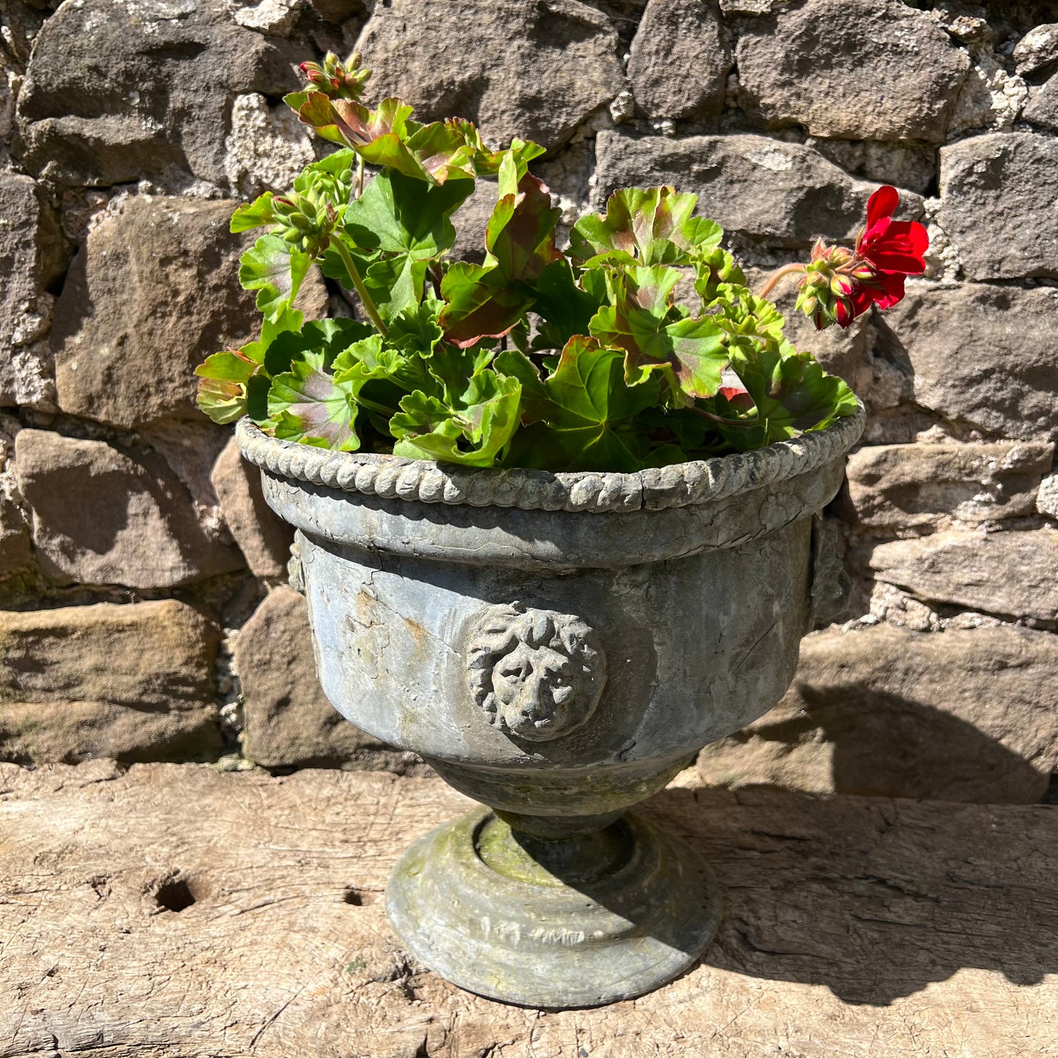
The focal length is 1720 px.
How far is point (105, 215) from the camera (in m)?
1.224
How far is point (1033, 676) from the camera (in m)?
1.258
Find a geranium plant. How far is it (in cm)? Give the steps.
Position in the image: (520, 309)
Opposite edges: (239, 277), (889, 304)
Size in the image = √((889 − 239)² + (304 − 277)²) = 651 px
Real size ≈ 36.4 cm
Depth = focal length × real size / size in the image = 1720 × 36.4 / 651 = 96.2 cm
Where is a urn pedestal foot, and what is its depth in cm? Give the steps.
Position in the image: (554, 909)
Opposite edges: (386, 903), (720, 915)
Size in the image = √((720 − 386)² + (915 − 903)²) = 334 px
Real size ≈ 21.8 cm
Depth = focal length × real size / size in the image = 1720 × 21.8 / 334 = 112.3 cm
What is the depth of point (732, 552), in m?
0.976
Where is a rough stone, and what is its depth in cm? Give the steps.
Position in the image: (745, 185)
Opposite edges: (599, 154), (919, 211)
Size in the image = √((919 − 599)² + (211 − 154)²) = 325 px
Real size ≈ 22.1 cm
Depth = focal length × real size / size in the image = 1720 × 22.1 / 325 = 117.0 cm
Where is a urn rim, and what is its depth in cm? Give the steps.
Position in the image: (544, 482)
Opposite edges: (244, 456), (857, 439)
Size in the image = √((857 − 244)² + (456 − 439)²) = 613 px
Real size ≈ 32.8 cm
Depth = focal length × real size / size in the image = 1720 × 32.8 / 613 = 92.0 cm
